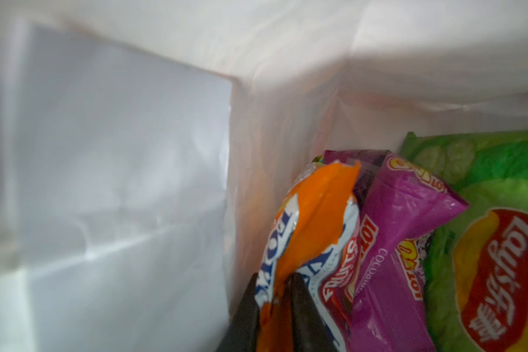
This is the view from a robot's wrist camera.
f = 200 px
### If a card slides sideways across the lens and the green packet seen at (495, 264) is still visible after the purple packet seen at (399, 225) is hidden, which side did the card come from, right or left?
left

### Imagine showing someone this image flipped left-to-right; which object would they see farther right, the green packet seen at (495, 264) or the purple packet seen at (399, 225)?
the purple packet

